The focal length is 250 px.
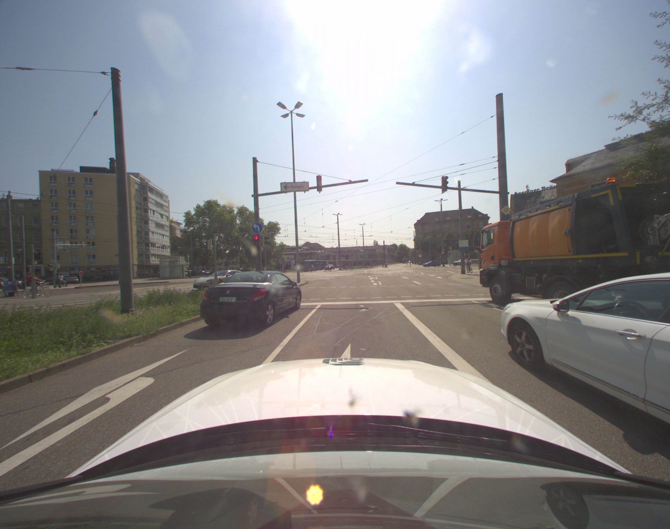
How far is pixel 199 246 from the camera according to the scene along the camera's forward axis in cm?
6514

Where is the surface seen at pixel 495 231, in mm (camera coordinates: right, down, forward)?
(5779, -1145, 9272)

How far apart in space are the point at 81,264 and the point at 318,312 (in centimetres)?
6979

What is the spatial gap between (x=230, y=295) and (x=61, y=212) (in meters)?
72.3

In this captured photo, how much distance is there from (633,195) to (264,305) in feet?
28.5

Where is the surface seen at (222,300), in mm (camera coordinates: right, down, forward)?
(-2876, 894, 6151)

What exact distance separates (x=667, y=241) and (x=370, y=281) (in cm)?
1739

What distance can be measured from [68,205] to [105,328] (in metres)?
71.6

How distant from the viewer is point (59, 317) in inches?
240

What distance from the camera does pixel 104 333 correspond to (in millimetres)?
4969

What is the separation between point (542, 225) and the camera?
22.5ft

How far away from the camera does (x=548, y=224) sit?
6658 millimetres

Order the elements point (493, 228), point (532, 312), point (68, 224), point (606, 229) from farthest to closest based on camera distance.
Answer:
point (68, 224), point (493, 228), point (606, 229), point (532, 312)

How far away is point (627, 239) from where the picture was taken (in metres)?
5.73

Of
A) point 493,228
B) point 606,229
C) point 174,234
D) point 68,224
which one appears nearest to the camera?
point 606,229

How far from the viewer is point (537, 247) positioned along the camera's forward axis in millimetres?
7025

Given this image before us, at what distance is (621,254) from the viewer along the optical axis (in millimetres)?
4811

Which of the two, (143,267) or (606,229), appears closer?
(606,229)

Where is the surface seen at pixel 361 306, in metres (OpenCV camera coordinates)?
(0.78, 1.54, 8.94)

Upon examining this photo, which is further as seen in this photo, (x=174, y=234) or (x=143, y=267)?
(x=174, y=234)

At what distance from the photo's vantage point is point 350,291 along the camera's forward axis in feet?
47.2

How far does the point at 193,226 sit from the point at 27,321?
232 ft

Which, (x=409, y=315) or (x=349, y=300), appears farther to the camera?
(x=349, y=300)
